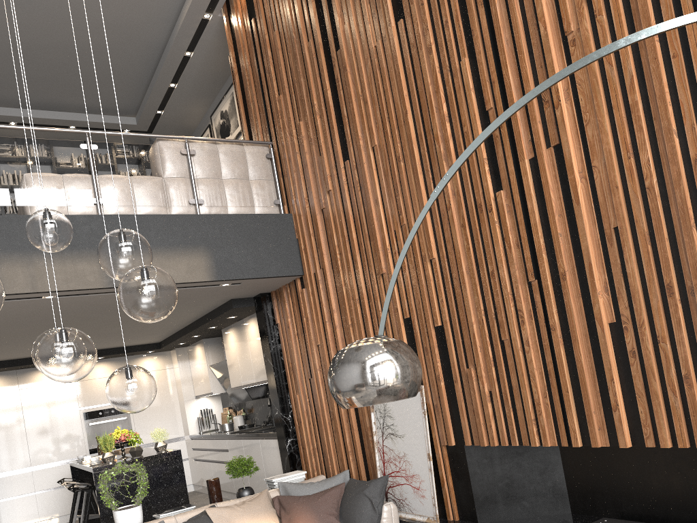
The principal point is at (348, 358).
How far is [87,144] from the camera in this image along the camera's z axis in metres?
4.91

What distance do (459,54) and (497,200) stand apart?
97cm

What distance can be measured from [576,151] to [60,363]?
104 inches

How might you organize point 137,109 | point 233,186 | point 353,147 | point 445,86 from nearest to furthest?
point 445,86 → point 353,147 → point 233,186 → point 137,109

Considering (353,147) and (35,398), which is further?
(35,398)

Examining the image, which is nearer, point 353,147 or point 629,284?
point 629,284

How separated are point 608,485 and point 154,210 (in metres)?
4.15

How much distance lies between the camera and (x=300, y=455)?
20.6 ft

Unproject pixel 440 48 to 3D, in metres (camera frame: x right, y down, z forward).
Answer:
(0.58, -1.96, 3.77)

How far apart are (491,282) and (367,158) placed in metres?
1.59

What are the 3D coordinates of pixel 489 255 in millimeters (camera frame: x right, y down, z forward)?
(860, -630, 3630)

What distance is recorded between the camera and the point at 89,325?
644 cm

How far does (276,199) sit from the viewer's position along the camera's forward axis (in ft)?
18.8

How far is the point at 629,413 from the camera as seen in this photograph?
2993 mm

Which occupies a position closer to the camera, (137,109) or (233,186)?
(233,186)

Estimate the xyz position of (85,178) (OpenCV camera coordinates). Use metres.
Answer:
(-2.15, -1.48, 4.87)

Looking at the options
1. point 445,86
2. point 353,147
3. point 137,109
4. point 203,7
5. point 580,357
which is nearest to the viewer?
point 580,357

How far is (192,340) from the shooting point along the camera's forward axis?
28.6 ft

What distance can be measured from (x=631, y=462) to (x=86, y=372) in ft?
9.87

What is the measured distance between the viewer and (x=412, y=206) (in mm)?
4225

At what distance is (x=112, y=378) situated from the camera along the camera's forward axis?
286 centimetres

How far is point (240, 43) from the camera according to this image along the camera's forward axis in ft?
20.3

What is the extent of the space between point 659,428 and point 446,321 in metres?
1.57
